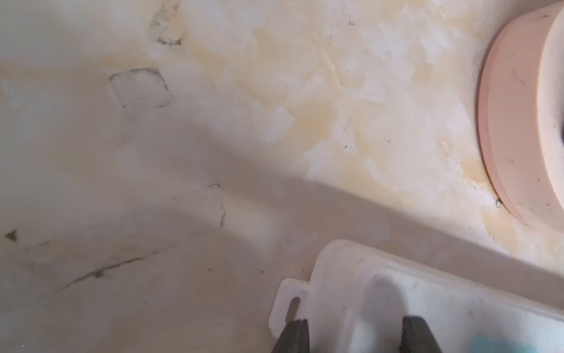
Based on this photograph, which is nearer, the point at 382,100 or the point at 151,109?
the point at 151,109

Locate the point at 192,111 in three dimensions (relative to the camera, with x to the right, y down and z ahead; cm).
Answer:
(-2.4, -1.8, 10.9)

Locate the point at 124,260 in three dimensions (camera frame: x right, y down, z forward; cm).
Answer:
(-3.9, 1.9, 10.7)

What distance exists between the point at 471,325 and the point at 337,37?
97 mm

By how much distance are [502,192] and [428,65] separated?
60 millimetres

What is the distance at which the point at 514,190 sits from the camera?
0.137m

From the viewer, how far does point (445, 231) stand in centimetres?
14.0

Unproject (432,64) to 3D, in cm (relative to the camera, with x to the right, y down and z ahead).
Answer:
(6.1, -4.2, 13.5)

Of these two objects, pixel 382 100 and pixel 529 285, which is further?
pixel 529 285

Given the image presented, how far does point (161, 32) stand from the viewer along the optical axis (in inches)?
4.16

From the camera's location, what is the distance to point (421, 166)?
0.444ft

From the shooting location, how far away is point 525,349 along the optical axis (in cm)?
11.5

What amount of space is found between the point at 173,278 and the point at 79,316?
0.070ft

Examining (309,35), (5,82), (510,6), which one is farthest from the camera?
(510,6)

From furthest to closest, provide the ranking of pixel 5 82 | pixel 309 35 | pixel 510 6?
1. pixel 510 6
2. pixel 309 35
3. pixel 5 82

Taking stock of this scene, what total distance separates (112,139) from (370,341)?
0.082 metres

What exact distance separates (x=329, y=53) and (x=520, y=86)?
75 millimetres

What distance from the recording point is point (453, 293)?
4.08 inches

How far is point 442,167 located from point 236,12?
0.094 meters

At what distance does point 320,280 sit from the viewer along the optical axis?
11.3 centimetres

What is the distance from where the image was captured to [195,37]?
0.356 feet

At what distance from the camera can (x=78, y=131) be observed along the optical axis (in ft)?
0.334
